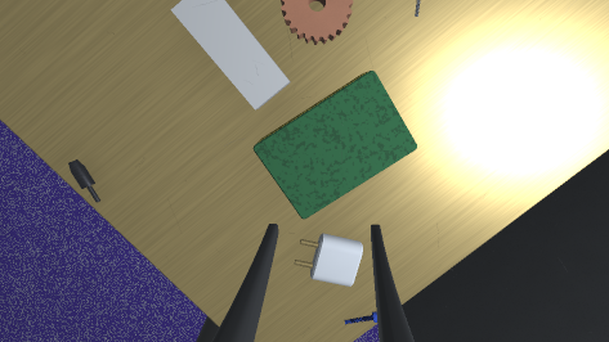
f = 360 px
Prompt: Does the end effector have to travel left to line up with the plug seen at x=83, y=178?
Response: yes

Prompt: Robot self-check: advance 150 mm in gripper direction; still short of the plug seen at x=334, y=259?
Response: no

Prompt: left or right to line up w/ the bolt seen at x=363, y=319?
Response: right

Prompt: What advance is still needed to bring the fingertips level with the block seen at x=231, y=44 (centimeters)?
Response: 13.1

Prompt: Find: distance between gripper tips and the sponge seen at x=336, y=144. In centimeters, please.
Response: 10.2

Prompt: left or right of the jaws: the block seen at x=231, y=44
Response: left

